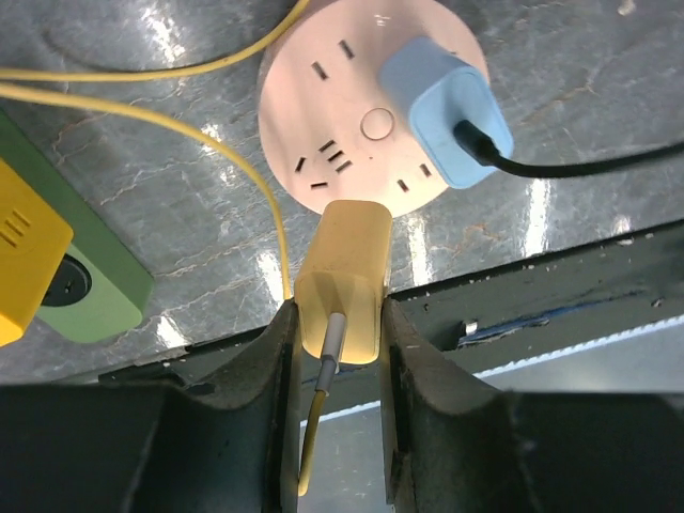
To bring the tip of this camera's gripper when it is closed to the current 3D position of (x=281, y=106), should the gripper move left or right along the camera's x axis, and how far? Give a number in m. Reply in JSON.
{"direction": "left", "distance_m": 0.025}

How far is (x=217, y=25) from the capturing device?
16.9 centimetres

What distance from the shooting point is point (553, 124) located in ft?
0.745

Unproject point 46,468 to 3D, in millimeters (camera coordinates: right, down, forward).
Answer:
(-22, 16, 31)

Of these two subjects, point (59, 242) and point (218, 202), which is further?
point (218, 202)

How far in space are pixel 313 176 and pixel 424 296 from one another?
0.469ft

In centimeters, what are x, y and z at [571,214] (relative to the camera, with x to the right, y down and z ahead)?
(14.6, -2.9, 27.3)

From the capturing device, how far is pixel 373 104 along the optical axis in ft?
0.566

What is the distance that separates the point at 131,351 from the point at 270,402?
0.250 metres

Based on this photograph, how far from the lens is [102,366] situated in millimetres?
284

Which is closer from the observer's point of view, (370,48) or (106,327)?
(370,48)

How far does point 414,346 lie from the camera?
100 millimetres

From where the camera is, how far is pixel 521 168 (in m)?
0.115

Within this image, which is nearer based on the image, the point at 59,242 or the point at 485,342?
the point at 59,242

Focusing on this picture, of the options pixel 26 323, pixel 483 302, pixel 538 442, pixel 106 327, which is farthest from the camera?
pixel 483 302

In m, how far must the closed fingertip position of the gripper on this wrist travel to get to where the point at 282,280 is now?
0.120

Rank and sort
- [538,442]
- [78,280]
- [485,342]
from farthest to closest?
[485,342]
[78,280]
[538,442]

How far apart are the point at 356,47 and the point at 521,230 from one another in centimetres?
17.1

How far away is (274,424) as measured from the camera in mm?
72

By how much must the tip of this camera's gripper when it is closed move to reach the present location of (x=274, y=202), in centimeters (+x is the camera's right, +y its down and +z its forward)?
(-3.8, -4.8, 7.6)

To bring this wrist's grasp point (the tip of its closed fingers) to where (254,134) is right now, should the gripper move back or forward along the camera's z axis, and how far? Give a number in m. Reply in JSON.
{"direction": "forward", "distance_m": 0.052}

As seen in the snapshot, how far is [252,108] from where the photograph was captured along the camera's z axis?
0.193 m

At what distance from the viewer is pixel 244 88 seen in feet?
0.612

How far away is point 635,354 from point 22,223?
0.485 metres

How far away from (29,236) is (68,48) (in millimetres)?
76

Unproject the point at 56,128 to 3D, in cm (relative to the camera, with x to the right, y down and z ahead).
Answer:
(-12.9, -5.7, 18.2)

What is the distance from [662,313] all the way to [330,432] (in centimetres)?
31.4
